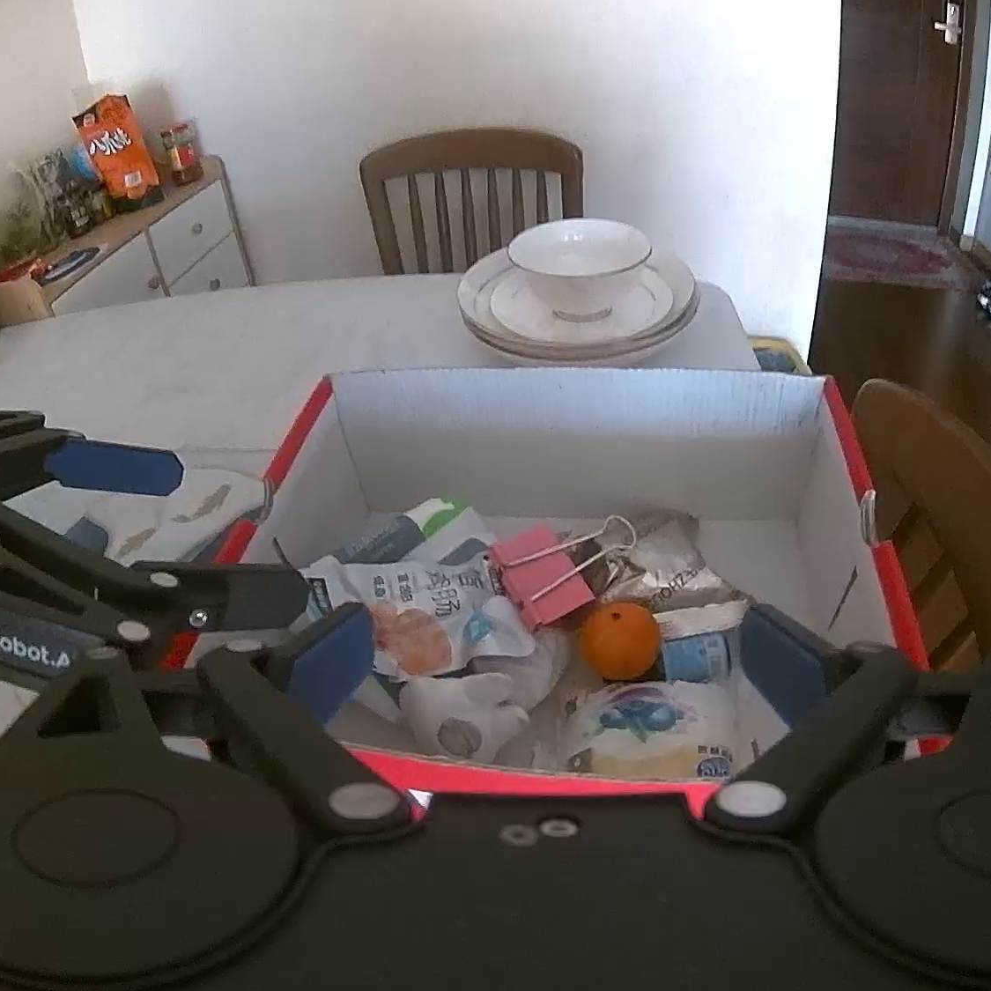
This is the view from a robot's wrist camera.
### Standing equally far from each, which of the bowl located at (581, 264) or the orange ball would call for the shorter focal length to fill the shot?
the bowl

### If claim one is that the bowl located at (581, 264) is narrower than the orange ball and claim two is that the bowl located at (581, 264) is wider than the orange ball, which is accurate, claim one or claim two?
claim two

